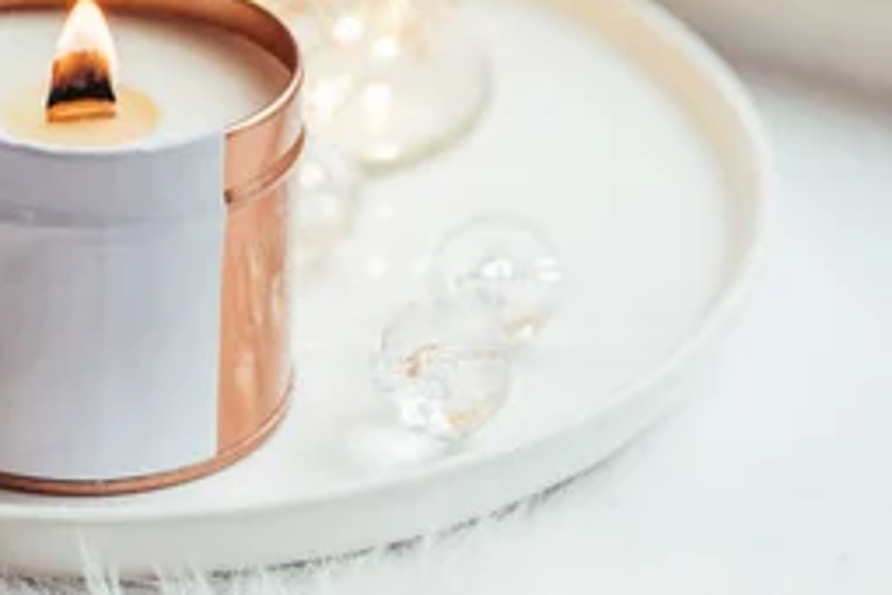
**Question:** So how far away from us is the white candle label seen at (x=103, y=309) in this picture, in centimetres? Roughly is fine. Leave out the unit.
**Answer:** 57

**Question:** Give me the depth of the white candle wax seen at (x=22, y=57). Measure in centimetres. Roughly is fine. Leave out the unit.
**Answer:** 61

**Question:** I want to know how far point (x=701, y=96) is from the camera. Measure in centimetres. Roughly is fine. Leave out the unit.
**Answer:** 73

**Question:** Straight-line distance, the white candle wax seen at (x=22, y=57) to the white candle label seen at (x=103, y=309), in centimetres? Roughly is fine. Leave out the unit.
**Answer:** 7

**Question:** What depth would a depth sensor at the camera report for point (x=390, y=113), in centimetres? Roughly is fine. Leave out the unit.
**Answer:** 72

**Question:** Work out how far point (x=47, y=456) is from point (x=858, y=295). Measure in centimetres. Roughly is fine. Leave out the unit.
**Answer:** 18

**Question:** Depth of point (x=47, y=456) from the viewer, in centimetres? Roughly is fine. Leave out the unit.
**Answer:** 58

**Question:** what is distance of point (x=858, y=295) to the camera
Measure in centimetres. Roughly is fine. Leave out the unit.
**Answer:** 67

